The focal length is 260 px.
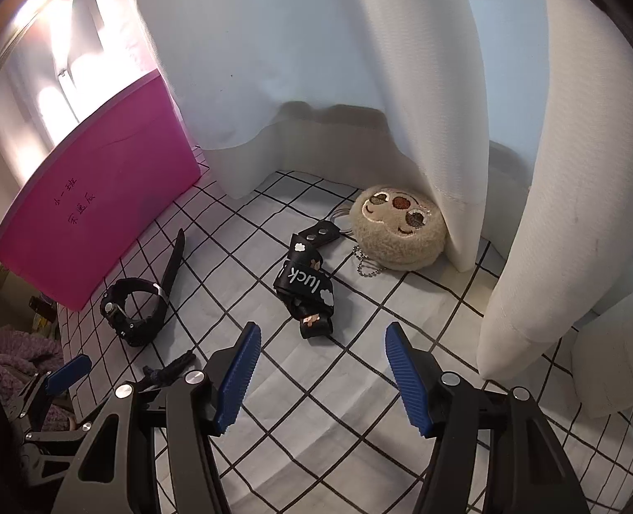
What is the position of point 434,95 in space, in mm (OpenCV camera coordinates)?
(52, -74, 90)

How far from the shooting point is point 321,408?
0.14m

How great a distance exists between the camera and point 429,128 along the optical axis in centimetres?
10.9

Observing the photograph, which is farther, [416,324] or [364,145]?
[364,145]

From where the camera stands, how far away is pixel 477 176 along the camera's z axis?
10.9cm

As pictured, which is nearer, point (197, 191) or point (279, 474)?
point (279, 474)

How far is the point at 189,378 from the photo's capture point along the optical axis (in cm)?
7.1

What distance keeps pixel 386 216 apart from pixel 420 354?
0.10 m

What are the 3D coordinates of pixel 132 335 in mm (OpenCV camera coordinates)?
(-158, 64, 168)

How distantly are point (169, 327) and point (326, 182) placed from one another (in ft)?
0.71

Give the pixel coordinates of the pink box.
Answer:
[98,202]

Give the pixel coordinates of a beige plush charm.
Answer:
(398, 229)

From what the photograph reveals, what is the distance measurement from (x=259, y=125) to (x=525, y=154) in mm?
244

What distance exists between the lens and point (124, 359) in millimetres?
187

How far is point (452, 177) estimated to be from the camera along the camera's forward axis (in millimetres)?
120

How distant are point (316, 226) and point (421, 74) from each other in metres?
0.15

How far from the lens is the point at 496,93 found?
0.10 meters

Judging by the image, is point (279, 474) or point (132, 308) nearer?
point (279, 474)

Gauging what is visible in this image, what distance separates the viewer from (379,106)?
6.79 inches
